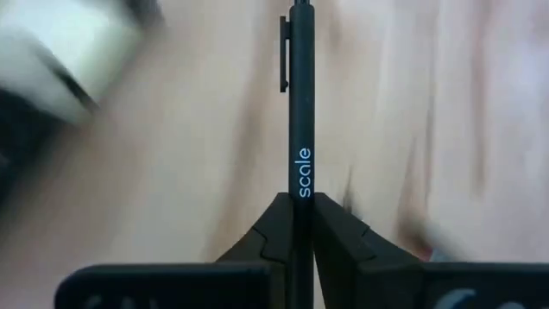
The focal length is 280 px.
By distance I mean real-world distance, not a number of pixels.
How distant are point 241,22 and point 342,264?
17.8 centimetres

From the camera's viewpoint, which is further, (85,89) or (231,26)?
(231,26)

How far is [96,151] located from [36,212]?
4.1 cm

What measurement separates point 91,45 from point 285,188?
0.147 m

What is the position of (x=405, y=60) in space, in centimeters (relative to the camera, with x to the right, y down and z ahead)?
(9.6, -6.9, 20.3)

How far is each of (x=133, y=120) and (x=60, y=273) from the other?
0.086 metres

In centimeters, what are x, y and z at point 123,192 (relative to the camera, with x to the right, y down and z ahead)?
(-8.3, 2.0, 15.2)

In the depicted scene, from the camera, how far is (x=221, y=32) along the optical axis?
7.41 inches

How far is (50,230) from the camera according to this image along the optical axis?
0.141 metres

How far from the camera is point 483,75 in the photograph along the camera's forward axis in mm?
211

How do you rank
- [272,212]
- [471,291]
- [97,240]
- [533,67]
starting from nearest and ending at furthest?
[471,291]
[272,212]
[97,240]
[533,67]

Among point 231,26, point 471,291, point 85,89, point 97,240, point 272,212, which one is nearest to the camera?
point 471,291

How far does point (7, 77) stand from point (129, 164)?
0.277ft

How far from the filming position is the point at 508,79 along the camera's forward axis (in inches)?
8.39

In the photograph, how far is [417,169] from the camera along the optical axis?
7.10 inches

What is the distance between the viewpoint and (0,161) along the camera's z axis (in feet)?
0.447

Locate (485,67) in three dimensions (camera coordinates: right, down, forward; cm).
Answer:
(16.3, -6.7, 21.3)

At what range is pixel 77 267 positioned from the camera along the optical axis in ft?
0.455

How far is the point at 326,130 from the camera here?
179 mm

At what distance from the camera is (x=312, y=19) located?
107mm

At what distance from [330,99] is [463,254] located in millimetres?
127

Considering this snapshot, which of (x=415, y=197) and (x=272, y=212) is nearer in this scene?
(x=272, y=212)

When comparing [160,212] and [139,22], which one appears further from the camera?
[139,22]
